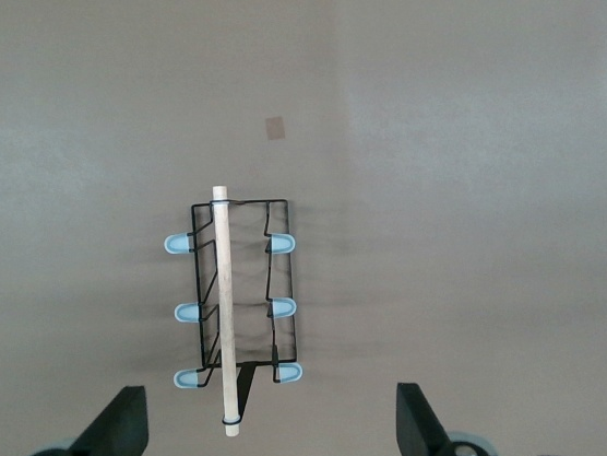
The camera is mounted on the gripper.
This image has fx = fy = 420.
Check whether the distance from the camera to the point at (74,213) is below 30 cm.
No
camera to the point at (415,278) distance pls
59.7 cm
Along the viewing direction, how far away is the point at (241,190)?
58.4 cm
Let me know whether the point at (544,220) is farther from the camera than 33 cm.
Yes
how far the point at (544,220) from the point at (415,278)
20.0 cm
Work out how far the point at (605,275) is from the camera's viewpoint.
60.2 cm
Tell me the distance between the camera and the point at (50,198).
57.8 cm
